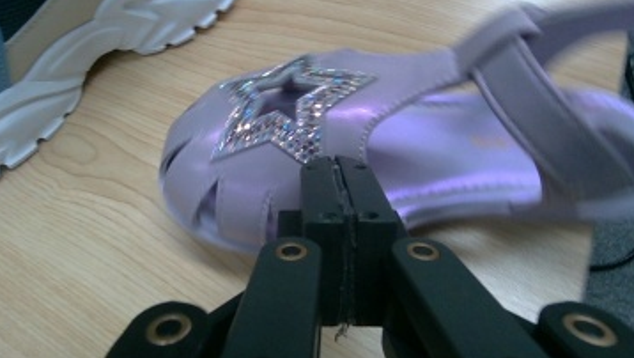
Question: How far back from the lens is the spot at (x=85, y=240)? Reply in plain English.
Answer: Maybe 146mm.

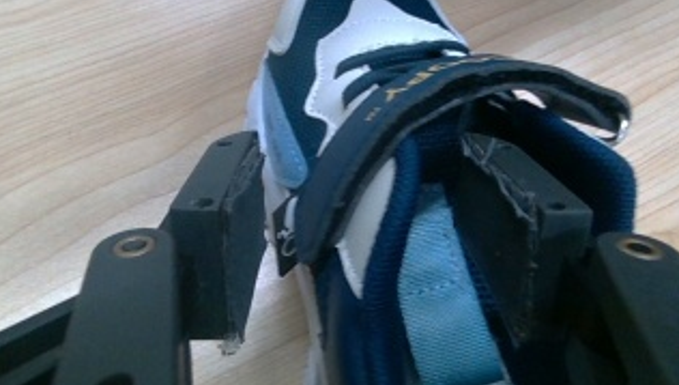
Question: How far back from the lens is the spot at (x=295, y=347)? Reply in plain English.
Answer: Maybe 165mm.

